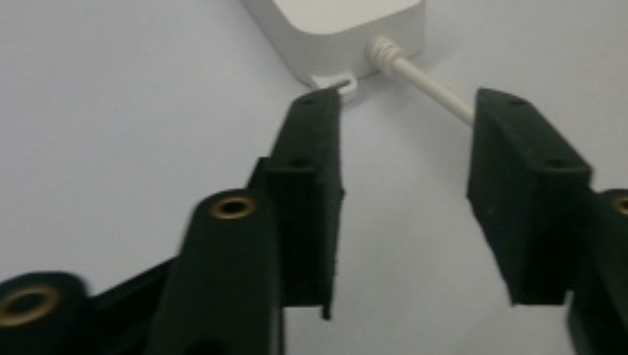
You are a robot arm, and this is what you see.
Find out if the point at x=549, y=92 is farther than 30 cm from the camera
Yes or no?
No
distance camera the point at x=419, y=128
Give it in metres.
About 0.214 m
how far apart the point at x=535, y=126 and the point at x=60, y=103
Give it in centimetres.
About 22.3 cm
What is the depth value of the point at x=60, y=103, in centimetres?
About 24.3 cm
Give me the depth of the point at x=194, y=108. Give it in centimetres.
About 23.3 cm
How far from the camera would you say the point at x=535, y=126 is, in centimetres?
About 8.8 cm
